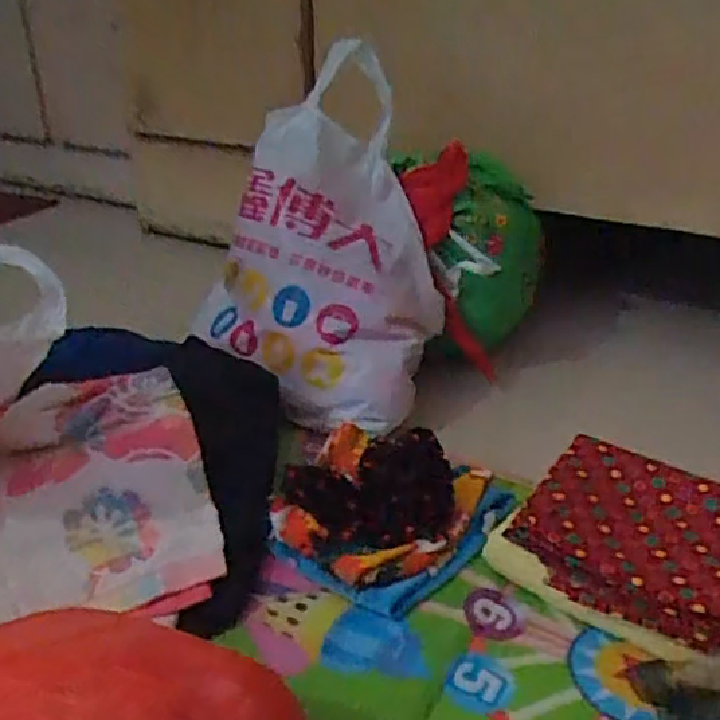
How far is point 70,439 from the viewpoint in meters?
0.686

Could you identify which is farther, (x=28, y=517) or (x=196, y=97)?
(x=196, y=97)

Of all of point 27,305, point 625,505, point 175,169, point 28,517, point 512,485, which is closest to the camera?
point 27,305

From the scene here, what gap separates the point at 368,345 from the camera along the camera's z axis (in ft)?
2.903

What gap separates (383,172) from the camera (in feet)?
2.947

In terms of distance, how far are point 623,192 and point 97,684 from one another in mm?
836

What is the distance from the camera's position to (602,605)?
0.618m

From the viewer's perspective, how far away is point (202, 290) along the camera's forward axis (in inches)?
58.84

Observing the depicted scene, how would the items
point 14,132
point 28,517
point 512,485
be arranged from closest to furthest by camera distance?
point 28,517 → point 512,485 → point 14,132

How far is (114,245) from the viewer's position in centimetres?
148.0

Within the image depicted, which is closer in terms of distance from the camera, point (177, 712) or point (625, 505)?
point (177, 712)

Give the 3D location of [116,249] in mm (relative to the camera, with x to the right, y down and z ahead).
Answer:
(-471, -214, 1487)

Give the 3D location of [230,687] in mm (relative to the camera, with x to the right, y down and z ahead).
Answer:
(-76, 191, 450)

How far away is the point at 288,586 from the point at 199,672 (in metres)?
0.249

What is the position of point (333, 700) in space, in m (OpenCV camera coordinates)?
(-0.020, 0.260, 0.588)

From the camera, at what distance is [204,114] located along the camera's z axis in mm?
1226

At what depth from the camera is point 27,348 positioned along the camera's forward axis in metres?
0.574

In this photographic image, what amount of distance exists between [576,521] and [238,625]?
30.5cm

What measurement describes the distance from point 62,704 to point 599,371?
102.5cm

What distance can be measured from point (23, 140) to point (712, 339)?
134.2cm

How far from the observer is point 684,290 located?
3.754 feet

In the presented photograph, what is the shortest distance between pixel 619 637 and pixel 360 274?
0.458 meters

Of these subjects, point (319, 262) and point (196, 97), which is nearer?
point (319, 262)
